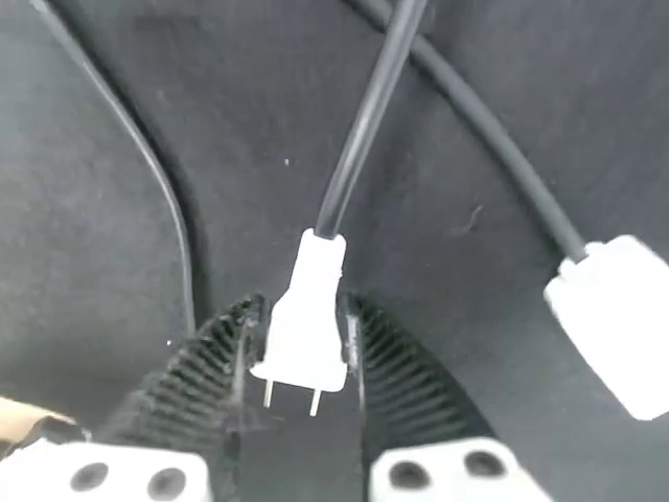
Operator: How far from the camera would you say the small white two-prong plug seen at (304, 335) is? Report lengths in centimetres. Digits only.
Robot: 11.7
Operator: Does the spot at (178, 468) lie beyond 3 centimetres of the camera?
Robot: yep
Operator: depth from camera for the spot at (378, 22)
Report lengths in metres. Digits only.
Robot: 0.113
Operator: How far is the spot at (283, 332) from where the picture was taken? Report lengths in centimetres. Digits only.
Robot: 11.8
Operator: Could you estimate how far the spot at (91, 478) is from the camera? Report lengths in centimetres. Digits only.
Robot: 7.5
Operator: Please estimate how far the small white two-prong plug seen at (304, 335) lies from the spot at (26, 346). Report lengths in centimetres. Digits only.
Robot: 11.0
